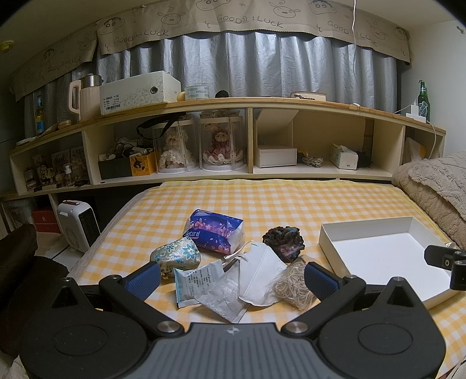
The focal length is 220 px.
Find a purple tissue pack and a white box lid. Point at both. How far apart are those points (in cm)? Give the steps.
Purple tissue pack: at (214, 235), depth ≈ 44.7 cm
White box lid: at (379, 256), depth ≈ 40.9 cm
Gap across the image ≈ 37.7 cm
Depth gap = 44.7 - 40.9 = 3.8 cm
Distance = √(gap across the image² + depth gap²) = √(37.7² + 3.8²) = 37.9 cm
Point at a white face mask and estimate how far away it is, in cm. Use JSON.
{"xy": [261, 273], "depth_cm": 37.2}
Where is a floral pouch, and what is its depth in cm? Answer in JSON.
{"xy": [178, 253], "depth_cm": 38.2}
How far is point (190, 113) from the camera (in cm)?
83.1
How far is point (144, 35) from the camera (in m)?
0.77
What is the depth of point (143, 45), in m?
0.82
